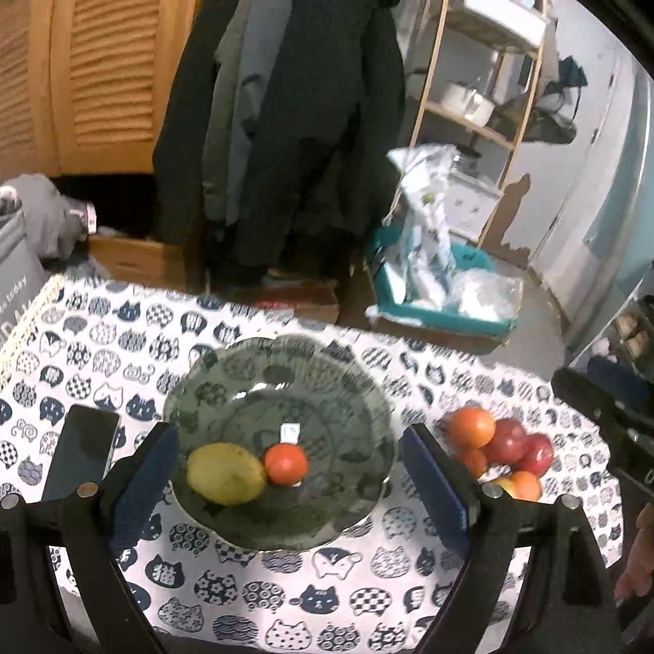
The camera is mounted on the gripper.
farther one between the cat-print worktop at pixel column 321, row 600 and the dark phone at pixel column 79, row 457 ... The dark phone
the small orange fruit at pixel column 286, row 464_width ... 5 centimeters
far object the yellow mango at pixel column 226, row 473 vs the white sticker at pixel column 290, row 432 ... The white sticker
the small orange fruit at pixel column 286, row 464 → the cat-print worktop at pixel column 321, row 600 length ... 15 centimeters
